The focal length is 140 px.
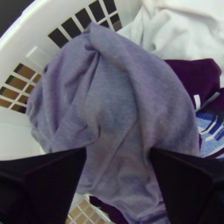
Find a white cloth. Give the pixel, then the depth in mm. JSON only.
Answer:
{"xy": [198, 29], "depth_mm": 132}

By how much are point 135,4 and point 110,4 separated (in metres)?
0.04

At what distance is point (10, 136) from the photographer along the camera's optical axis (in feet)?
0.65

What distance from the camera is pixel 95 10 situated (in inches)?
5.98

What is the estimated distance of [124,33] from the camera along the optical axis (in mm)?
184

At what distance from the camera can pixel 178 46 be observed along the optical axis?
13.9 cm

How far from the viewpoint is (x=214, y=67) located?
10.6 centimetres

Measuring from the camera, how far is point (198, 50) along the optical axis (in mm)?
135

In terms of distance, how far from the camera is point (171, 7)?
130 millimetres

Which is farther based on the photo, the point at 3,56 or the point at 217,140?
the point at 3,56

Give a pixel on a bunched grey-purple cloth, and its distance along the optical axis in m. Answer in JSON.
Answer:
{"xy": [115, 95], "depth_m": 0.101}

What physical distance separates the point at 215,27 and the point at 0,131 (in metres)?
0.35

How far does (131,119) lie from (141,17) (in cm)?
14.3

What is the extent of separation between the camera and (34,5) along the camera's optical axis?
0.11m

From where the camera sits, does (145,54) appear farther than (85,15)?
No

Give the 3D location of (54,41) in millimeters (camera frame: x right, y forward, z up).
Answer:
(-74, 156, 90)

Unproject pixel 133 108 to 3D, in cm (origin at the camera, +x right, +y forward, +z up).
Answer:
(1.5, 9.9, 0.2)

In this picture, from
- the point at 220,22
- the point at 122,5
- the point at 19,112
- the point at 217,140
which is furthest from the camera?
the point at 19,112

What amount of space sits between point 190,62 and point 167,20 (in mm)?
65
